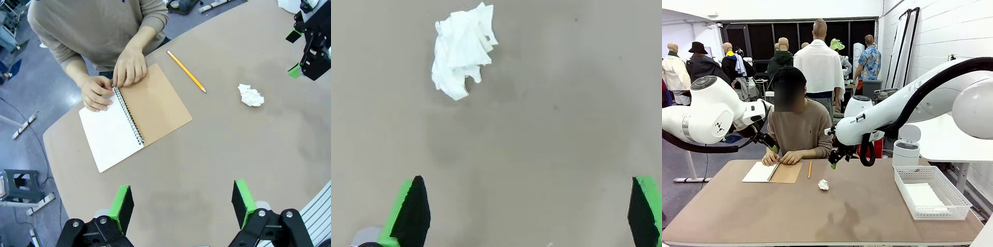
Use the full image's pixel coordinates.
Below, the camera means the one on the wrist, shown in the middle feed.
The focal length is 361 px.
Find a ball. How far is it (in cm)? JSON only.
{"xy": [463, 50], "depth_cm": 24.6}
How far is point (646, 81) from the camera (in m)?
0.275
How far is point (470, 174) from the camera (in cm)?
27.7
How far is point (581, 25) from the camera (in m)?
0.271
